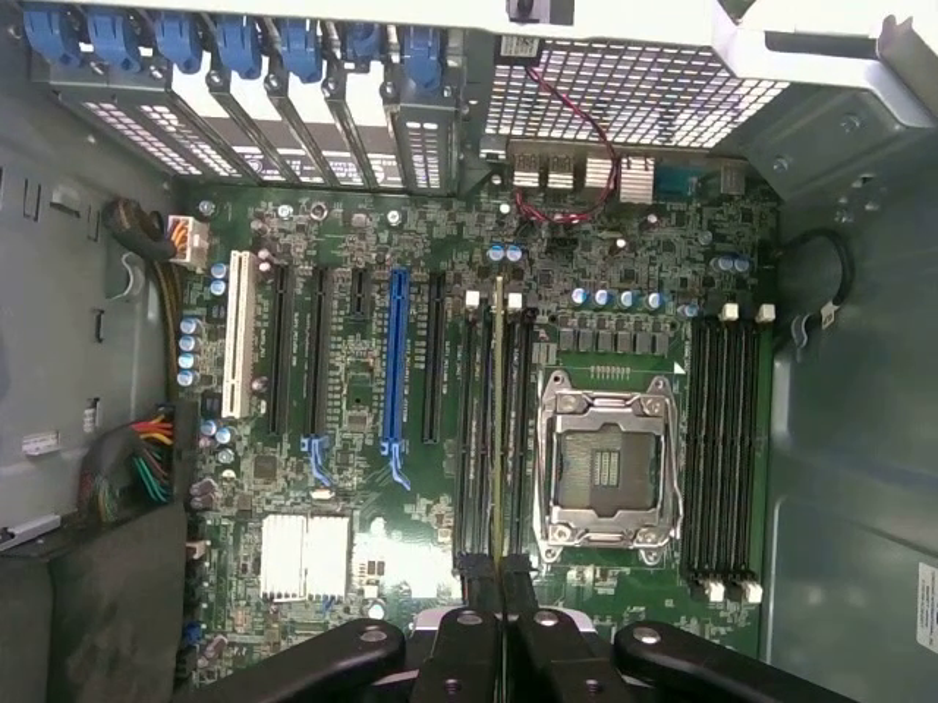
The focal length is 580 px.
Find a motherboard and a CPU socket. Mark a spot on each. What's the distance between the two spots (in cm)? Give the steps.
Motherboard: at (378, 343), depth: about 31.0 cm
CPU socket: at (607, 491), depth: about 31.0 cm
Gap across the image: about 14.6 cm
Depth gap = 31.0 - 31.0 = 0.0 cm
Distance = sqrt(gap across the image^2 + depth gap^2) = sqrt(14.6^2 + 0.0^2) = 14.6 cm
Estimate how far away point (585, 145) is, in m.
0.280
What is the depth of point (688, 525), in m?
0.311
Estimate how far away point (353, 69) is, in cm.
20.3
